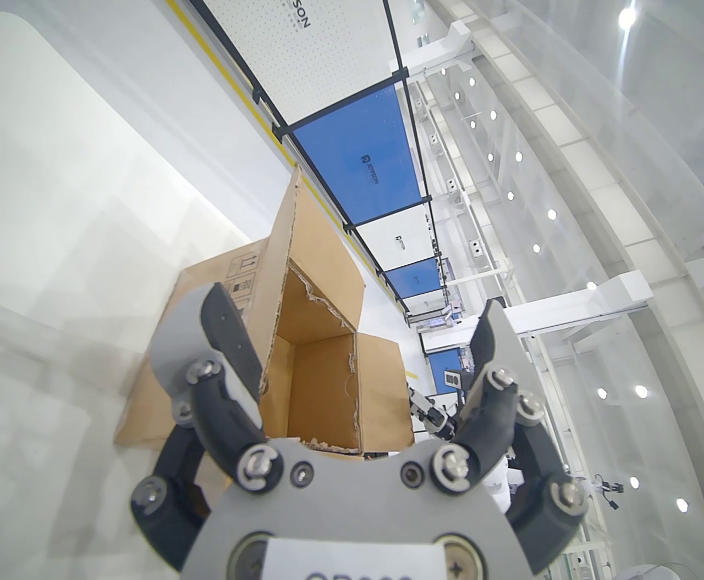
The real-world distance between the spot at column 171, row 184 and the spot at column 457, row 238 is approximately 7.04 m.
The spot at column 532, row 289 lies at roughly 6.11 m from the camera.
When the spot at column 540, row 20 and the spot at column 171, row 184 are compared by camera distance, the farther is the spot at column 540, row 20.
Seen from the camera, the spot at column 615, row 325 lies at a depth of 4.93 m.
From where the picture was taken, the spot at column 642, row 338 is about 4.48 m away.
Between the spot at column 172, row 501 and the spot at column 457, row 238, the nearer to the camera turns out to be the spot at column 172, row 501.
